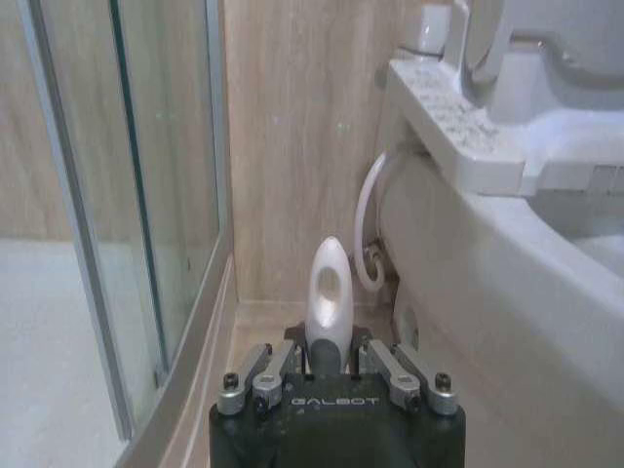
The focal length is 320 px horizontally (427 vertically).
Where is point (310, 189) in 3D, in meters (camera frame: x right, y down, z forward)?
(-0.011, -0.079, 0.670)

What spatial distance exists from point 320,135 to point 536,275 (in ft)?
1.522

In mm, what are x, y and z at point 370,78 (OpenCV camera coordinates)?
(107, -234, 613)

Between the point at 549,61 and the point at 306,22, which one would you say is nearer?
the point at 549,61

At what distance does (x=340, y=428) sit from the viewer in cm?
11.2

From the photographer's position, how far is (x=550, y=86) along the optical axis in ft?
1.342

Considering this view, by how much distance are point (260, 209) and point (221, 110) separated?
6.54 inches

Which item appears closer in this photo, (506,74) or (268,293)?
(506,74)

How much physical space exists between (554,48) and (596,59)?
2.52 inches

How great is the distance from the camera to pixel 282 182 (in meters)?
0.662

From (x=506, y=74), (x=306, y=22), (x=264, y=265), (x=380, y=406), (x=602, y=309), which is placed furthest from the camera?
(x=264, y=265)

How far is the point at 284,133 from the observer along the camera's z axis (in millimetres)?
634

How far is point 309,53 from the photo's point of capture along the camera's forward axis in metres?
0.595

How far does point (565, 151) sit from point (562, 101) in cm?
5.4

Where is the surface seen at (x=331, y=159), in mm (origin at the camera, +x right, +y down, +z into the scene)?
(32, -124, 655)

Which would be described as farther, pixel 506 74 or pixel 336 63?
pixel 336 63

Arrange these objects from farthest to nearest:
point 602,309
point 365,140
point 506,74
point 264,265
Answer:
point 264,265, point 365,140, point 506,74, point 602,309

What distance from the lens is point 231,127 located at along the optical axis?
24.53 inches

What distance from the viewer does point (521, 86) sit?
0.396 metres

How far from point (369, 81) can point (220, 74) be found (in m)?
0.278

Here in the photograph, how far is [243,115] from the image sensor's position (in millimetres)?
619

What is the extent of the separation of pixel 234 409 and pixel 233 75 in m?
0.568

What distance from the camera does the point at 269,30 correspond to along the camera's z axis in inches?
22.91
